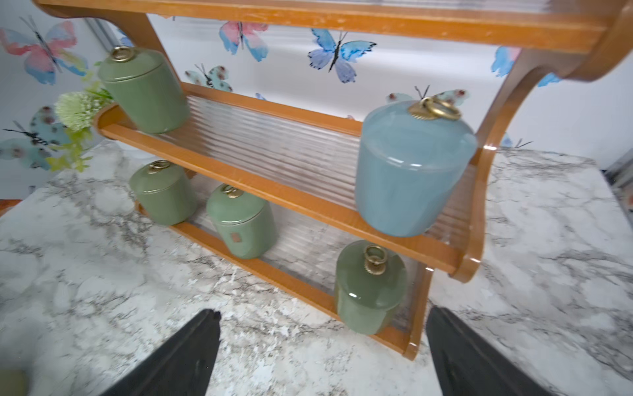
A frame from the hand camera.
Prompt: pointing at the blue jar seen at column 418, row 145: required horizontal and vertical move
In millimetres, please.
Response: Right by 57 millimeters / up by 53 millimeters.

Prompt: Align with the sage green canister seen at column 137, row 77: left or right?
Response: Left.

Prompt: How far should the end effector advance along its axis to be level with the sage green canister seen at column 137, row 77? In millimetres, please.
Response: About 217 millimeters.

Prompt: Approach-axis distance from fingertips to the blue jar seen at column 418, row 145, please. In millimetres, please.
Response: About 75 millimeters.

